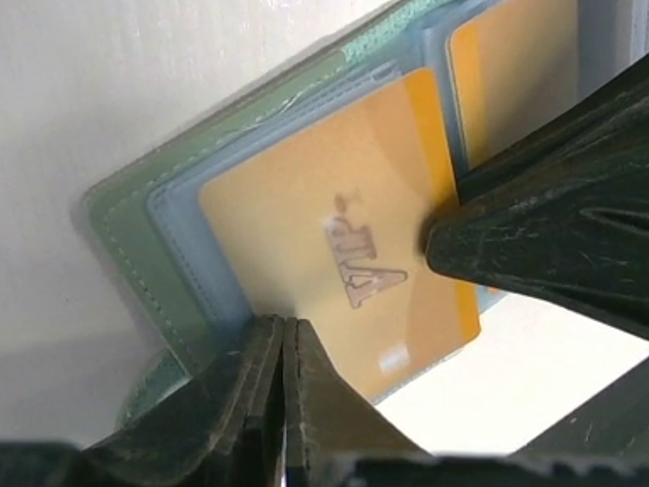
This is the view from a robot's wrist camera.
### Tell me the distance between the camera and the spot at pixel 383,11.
Maybe 135 mm.

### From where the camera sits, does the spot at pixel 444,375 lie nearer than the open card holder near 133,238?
no

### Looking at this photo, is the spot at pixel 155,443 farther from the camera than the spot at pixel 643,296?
no

